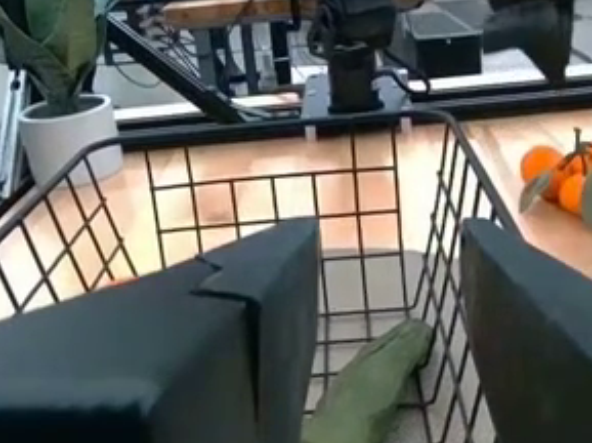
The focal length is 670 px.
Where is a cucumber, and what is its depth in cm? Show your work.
Location: (347, 427)
Opposite edges: (326, 391), (390, 425)
Apparent span = √((390 − 326)² + (425 − 391)²) = 72 px
Actual span ≈ 3.5 cm
Depth = focal length × actual span / apparent span = 670 × 3.5 / 72 = 32.6 cm
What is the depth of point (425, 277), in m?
0.456
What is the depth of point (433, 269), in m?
0.421
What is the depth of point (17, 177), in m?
0.710
